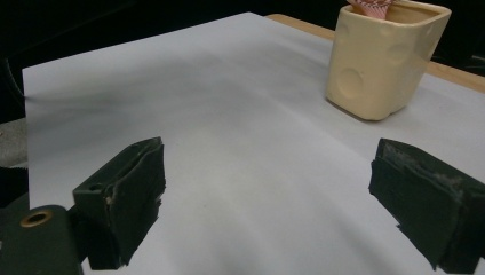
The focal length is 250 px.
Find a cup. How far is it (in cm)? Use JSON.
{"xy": [382, 48], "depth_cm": 22.7}
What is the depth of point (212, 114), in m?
0.313
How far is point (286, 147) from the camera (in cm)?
26.1
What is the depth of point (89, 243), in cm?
6.4
